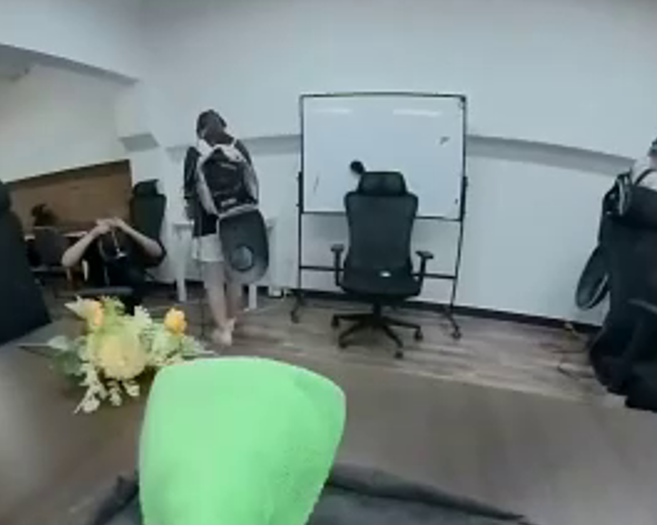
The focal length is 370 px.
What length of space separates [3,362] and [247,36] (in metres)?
3.279

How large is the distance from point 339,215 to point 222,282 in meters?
1.065

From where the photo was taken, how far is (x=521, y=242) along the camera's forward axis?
3002mm

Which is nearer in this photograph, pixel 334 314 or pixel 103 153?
pixel 334 314

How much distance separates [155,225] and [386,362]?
2.297 m

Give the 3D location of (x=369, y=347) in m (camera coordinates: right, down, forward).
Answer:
(0.278, 0.538, 2.459)

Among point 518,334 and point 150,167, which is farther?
point 150,167

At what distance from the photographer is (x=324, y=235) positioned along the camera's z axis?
3115mm

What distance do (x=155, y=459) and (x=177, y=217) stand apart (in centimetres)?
343.5

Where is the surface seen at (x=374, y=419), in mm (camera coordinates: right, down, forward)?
(56, 167, 394)

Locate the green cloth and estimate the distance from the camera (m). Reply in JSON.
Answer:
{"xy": [227, 451], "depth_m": 0.091}

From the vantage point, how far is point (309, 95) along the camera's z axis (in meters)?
2.788

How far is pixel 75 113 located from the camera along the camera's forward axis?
3.382m

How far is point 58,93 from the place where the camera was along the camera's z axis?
11.039ft

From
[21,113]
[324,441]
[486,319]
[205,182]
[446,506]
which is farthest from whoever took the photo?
[21,113]

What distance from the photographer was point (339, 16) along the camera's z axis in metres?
2.884

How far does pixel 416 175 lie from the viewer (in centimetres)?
279.2

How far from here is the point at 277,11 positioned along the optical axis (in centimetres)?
292.9
